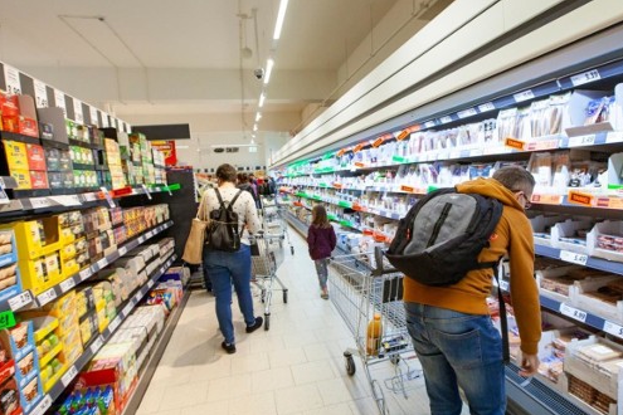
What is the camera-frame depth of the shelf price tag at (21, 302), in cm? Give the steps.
Edges: (9, 307), (32, 296)
Physical span across the line of sight ≈ 11.4 cm
Span in the image = √((32 − 9)² + (307 − 296)²) = 25 px
Focal length ≈ 370 px
Depth = focal length × physical span ÷ span in the image = 370 × 11.4 ÷ 25 = 168.7 cm
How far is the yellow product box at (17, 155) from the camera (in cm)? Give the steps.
Edges: (11, 140), (11, 171)
Physical span across the line of sight ≈ 14.3 cm
Span in the image = 171 − 140 = 31 px
Depth = focal length × physical span ÷ span in the image = 370 × 14.3 ÷ 31 = 170.7 cm
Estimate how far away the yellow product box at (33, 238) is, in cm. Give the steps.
Edges: (15, 241), (59, 234)
Physical span across the line of sight ≈ 22.0 cm
Span in the image = √((59 − 15)² + (241 − 234)²) = 45 px
Depth = focal length × physical span ÷ span in the image = 370 × 22.0 ÷ 45 = 180.9 cm
